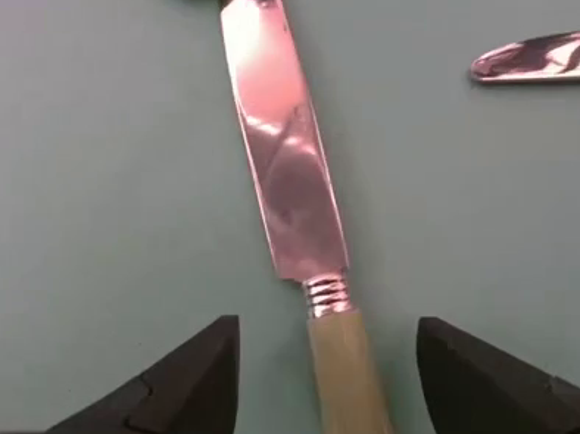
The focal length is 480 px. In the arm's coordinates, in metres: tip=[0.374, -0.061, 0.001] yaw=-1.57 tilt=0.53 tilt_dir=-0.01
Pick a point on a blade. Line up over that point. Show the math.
Blade: pixel (290, 146)
Going straight down, the gripper lands at: (330, 336)
Error right in the picture ≈ -0.009 m
Error up in the picture ≈ 0.046 m
Picture right, in the arm's axes = (cos(yaw), sin(yaw)) = (cos(-1.57), sin(-1.57)) = (0.001, -1.000)
Picture up, in the arm's axes = (-sin(yaw), cos(yaw)) = (1.000, 0.001)
Move = error right × picture right + error up × picture up = -0.009 × (0.001, -1.000) + 0.046 × (1.000, 0.001) = (0.046, 0.009) m
Goal = tip + move = (0.374, -0.061) + (0.046, 0.009) = (0.420, -0.052) m
Distance to move = √(0.046² + 0.009²) = 0.047 m
Lined up to begin with (within 0.02 m)? 0.047 ≥ 0.02, so no
